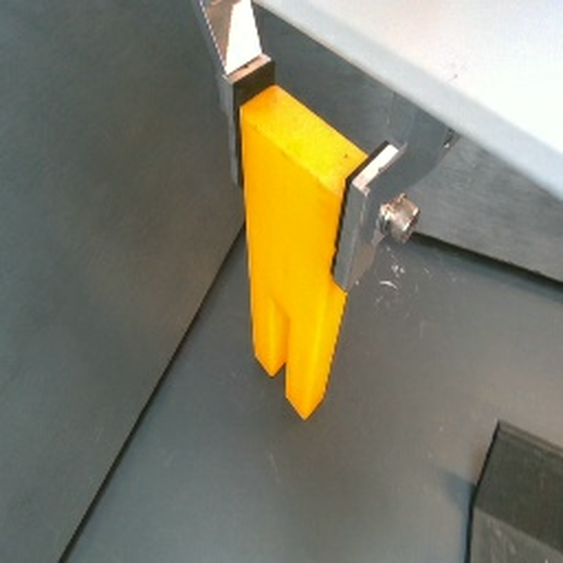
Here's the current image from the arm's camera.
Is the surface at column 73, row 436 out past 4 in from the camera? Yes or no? Yes.
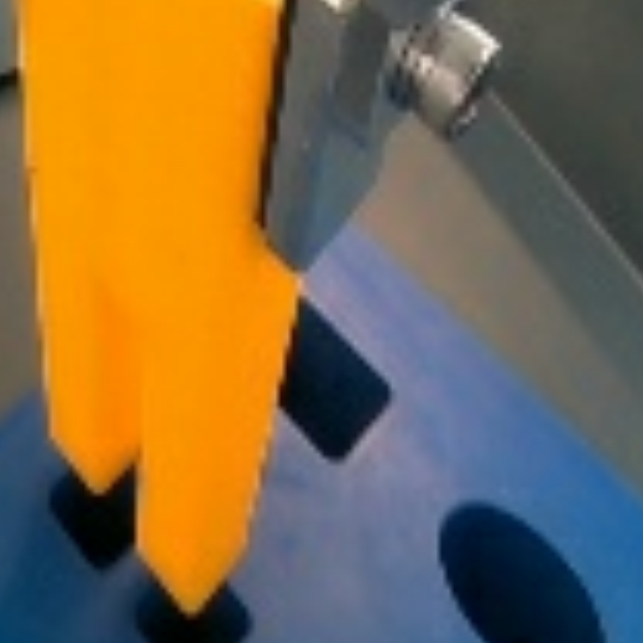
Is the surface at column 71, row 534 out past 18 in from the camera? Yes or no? No.
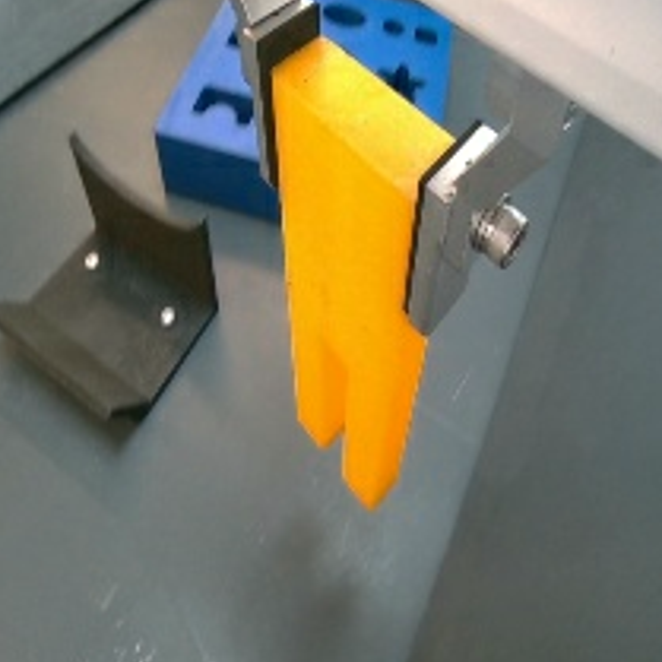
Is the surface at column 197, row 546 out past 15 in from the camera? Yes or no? No.
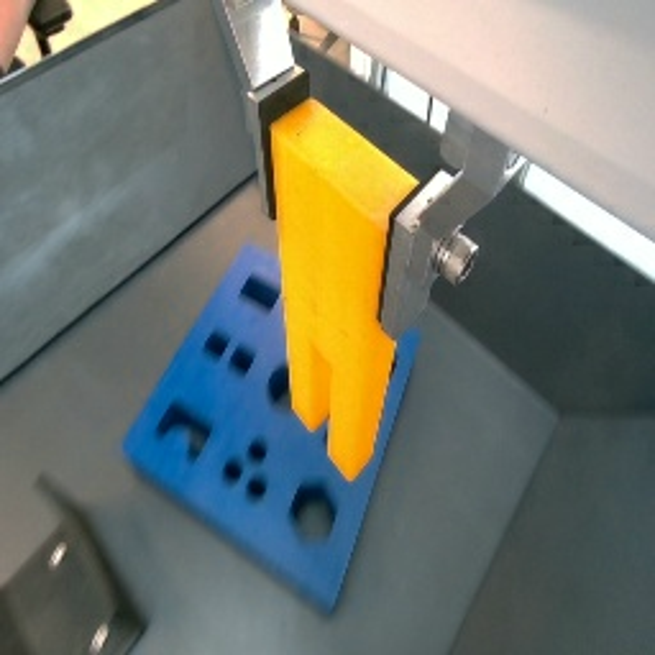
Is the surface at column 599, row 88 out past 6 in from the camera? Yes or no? No.
